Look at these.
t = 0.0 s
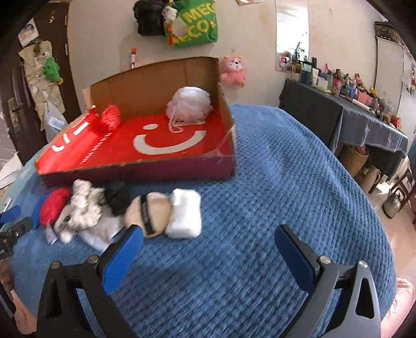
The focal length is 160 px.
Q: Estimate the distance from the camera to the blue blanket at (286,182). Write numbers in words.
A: eighteen centimetres
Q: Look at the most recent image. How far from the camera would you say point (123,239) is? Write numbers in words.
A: eight centimetres
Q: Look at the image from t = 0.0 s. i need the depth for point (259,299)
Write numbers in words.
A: nine centimetres
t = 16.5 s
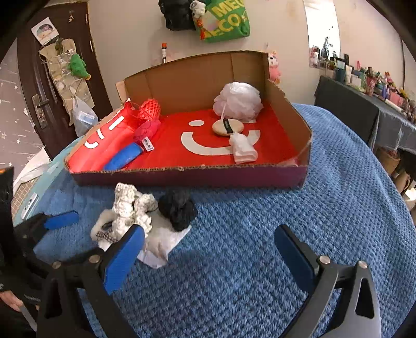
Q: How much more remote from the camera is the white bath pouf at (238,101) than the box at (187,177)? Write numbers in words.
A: ten centimetres
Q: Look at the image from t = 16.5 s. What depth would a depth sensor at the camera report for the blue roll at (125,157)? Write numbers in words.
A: twenty-three centimetres
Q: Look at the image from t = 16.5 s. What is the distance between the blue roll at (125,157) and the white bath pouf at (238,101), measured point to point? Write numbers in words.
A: twenty-two centimetres
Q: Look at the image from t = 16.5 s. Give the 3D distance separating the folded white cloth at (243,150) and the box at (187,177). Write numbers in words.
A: eight centimetres
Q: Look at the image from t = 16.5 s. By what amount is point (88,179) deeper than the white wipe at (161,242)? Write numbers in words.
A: seven centimetres
